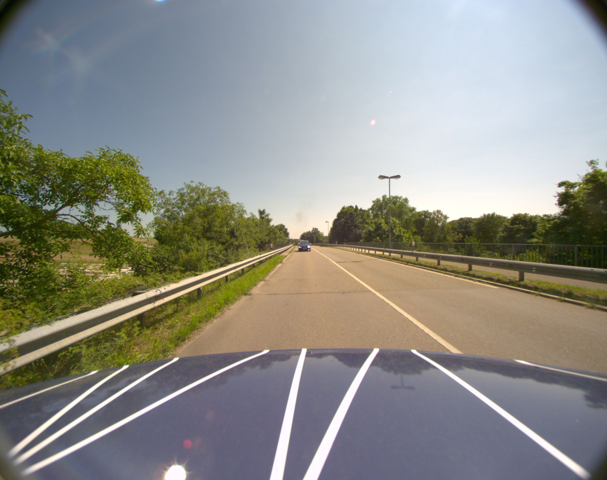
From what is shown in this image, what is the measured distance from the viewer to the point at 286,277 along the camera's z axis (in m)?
9.49

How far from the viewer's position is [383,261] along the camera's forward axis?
12.3m

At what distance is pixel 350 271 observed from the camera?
29.5 feet

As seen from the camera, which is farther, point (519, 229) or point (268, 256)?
point (519, 229)

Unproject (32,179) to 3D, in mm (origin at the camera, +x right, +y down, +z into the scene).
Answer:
(-6948, -1594, 5433)

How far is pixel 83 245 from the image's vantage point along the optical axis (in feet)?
16.6

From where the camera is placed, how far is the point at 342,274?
8.52 meters

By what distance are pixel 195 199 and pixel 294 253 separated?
40.9 feet

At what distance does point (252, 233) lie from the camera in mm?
18625

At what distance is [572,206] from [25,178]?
1882 cm

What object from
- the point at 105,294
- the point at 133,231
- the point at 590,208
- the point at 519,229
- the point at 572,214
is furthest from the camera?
the point at 519,229

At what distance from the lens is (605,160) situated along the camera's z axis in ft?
26.5

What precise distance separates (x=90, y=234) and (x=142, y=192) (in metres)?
1.42

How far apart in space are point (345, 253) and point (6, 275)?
17690 millimetres

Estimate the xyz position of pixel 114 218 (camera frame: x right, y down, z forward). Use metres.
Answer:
(-4.19, -0.53, 4.69)

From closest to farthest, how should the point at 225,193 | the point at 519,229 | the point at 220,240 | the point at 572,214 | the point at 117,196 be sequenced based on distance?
the point at 117,196 < the point at 572,214 < the point at 220,240 < the point at 225,193 < the point at 519,229

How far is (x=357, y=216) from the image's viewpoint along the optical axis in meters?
58.3

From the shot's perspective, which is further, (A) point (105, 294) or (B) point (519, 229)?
(B) point (519, 229)

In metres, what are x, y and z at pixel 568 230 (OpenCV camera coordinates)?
(11.96, -0.53, 9.64)

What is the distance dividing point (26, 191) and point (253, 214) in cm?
1606

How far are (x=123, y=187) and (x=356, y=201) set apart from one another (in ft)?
203

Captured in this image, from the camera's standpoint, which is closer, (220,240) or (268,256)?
(268,256)

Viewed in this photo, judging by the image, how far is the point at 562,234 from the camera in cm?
987
